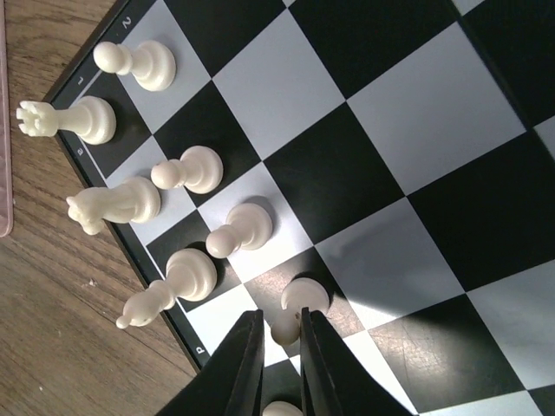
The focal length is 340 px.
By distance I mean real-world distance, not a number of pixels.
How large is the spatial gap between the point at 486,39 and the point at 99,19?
145 millimetres

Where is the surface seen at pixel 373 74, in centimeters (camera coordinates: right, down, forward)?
(2.6, -3.6, 9.1)

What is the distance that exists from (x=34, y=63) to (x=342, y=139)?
0.16 metres

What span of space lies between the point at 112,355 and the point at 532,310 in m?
0.20

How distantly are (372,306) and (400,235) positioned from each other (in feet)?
0.08

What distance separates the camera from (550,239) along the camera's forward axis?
0.08 metres

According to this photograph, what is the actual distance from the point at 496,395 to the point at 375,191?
6.8 cm

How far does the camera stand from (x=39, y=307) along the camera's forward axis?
0.20 m

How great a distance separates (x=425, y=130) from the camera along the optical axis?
3.49 inches

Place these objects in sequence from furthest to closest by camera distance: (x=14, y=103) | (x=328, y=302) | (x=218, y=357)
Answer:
(x=14, y=103), (x=328, y=302), (x=218, y=357)

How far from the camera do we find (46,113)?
107 millimetres

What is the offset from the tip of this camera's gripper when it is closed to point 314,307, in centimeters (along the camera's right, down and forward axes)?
(1.0, -0.4, 0.8)

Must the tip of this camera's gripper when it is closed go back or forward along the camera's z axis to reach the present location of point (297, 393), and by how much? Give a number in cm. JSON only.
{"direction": "forward", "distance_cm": 2.8}

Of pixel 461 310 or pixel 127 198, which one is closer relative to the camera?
pixel 461 310

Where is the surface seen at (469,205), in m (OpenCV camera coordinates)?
(0.051, -0.001, 0.088)

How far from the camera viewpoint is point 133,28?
4.60 inches

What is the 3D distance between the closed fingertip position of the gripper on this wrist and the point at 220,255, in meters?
0.03

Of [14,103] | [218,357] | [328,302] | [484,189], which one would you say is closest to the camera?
[218,357]

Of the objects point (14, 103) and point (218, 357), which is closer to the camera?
point (218, 357)

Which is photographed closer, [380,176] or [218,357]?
[218,357]

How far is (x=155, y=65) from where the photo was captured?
0.353 feet

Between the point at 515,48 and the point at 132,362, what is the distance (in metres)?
0.21

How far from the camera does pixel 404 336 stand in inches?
4.04

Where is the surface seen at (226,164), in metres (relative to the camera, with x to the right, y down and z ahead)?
(-0.016, -0.015, 0.114)

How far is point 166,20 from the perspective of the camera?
111 millimetres

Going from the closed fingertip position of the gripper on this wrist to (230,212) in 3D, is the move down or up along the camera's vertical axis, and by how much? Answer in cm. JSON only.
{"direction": "up", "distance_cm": 3.3}

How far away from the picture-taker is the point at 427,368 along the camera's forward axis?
0.10 meters
